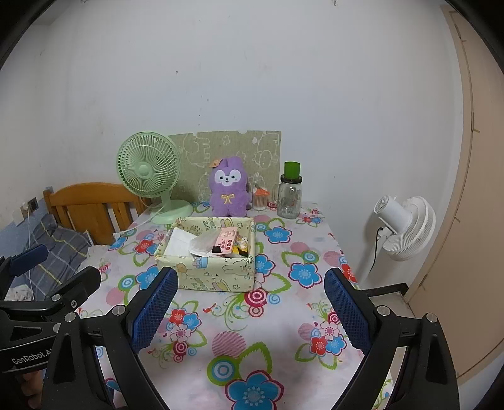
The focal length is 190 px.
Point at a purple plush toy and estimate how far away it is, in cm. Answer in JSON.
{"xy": [230, 198], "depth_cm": 64.8}
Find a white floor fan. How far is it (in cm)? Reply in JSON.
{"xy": [410, 221], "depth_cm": 57.6}
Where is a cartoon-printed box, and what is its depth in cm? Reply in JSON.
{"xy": [198, 273], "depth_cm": 35.4}
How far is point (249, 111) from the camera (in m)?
0.629
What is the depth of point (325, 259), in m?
0.476
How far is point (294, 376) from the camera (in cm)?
22.3
